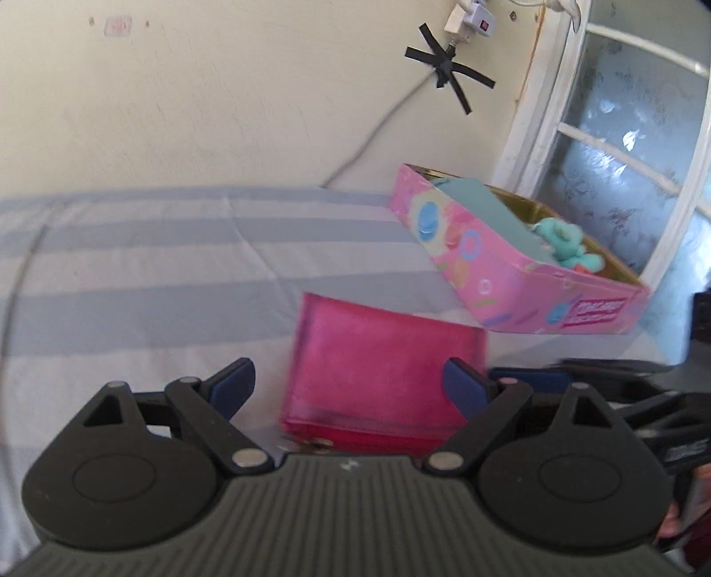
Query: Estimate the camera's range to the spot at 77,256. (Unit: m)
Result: 0.200 m.
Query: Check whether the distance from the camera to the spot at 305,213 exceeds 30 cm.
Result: Yes.
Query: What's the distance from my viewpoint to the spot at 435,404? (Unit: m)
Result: 0.132 m.
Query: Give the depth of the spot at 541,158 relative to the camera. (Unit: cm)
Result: 60.4 cm.
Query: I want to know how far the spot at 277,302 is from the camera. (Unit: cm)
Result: 22.2 cm.
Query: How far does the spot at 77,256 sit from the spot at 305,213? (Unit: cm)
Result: 25.2 cm.
